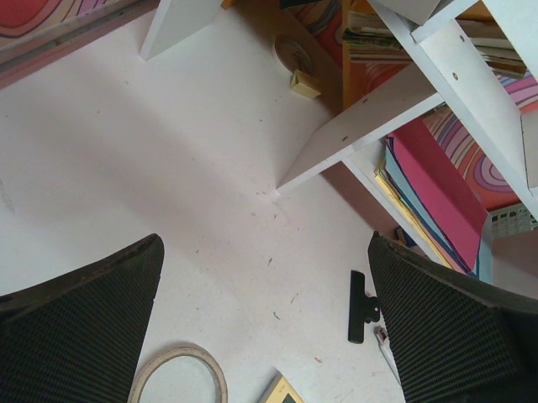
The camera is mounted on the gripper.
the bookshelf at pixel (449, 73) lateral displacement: Right 16.0 centimetres
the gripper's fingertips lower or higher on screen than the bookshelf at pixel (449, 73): Lower
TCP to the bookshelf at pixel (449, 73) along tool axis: 18.7 centimetres
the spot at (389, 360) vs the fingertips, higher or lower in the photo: Lower
